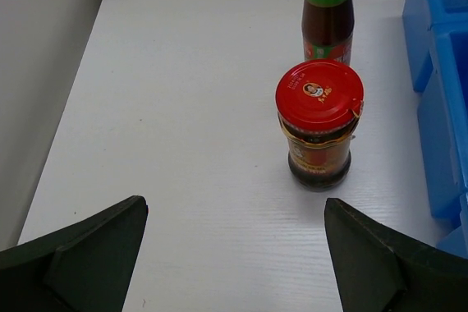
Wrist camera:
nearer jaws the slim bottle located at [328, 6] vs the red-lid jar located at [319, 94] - The red-lid jar
